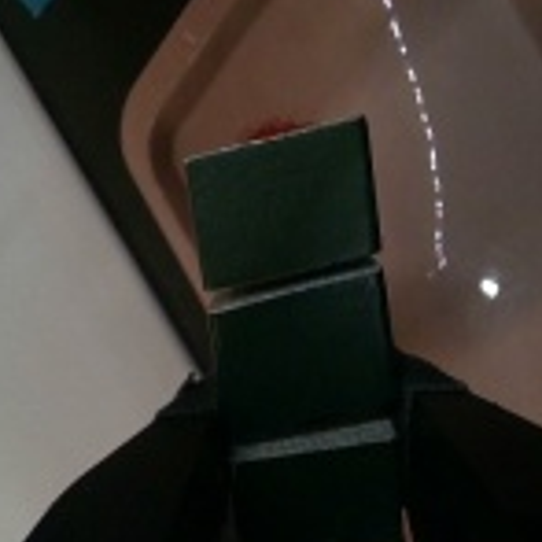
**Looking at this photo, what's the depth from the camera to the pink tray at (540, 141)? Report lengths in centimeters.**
approx. 22 centimeters

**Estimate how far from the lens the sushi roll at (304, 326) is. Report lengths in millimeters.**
approx. 106 millimeters

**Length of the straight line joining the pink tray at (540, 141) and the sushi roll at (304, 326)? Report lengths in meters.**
approx. 0.16 meters

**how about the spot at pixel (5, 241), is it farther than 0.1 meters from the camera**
yes

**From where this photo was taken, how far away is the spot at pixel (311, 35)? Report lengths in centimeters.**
approx. 23 centimeters

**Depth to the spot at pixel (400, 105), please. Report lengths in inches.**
approx. 9 inches

